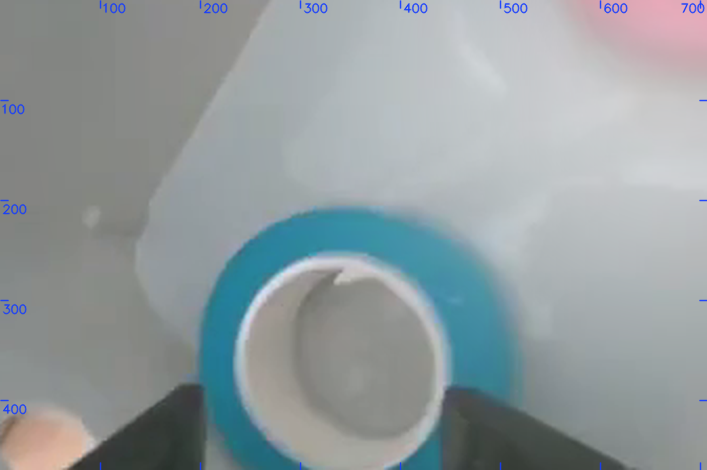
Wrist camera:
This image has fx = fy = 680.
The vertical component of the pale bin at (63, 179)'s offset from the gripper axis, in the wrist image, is 28 mm up.
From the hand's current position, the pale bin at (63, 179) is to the left.
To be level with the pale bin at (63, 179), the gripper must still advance 48 mm.
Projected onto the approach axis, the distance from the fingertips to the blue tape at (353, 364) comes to 35 mm.
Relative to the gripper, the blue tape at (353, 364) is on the right.
